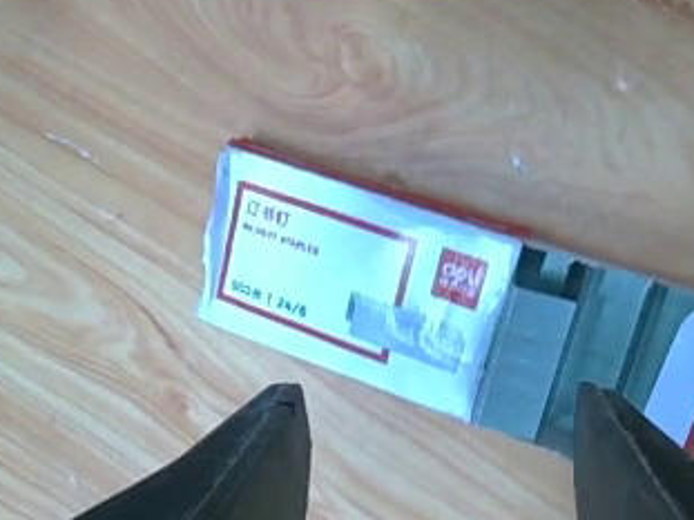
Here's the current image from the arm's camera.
How far does the spot at (161, 184) sit from the spot at (413, 514) in cm? Tell me briefly. -> Straight line: 9.5 centimetres.
In this photo, does the spot at (507, 128) lie less than 40 centimetres from the point the shot was taken from? -> Yes
Of the two, the spot at (413, 514) and the spot at (237, 469), which is closest to the camera? Answer in a sentence. -> The nearer one is the spot at (237, 469).
Checking: how far is the spot at (237, 469) from the spot at (224, 219) in cm? Tell me briefly. -> Around 10.6 centimetres.
